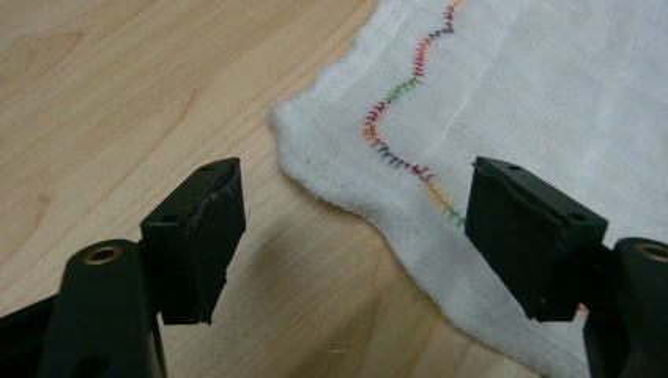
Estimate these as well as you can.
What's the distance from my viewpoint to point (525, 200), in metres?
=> It's roughly 0.075 metres from the lens.
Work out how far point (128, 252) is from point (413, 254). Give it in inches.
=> I'd say 3.2 inches.
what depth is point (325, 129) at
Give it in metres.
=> 0.128 metres or so.
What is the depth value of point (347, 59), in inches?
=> 5.5 inches.
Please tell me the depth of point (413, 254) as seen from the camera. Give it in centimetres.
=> Maybe 11.1 centimetres.
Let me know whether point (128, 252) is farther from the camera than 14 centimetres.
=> no
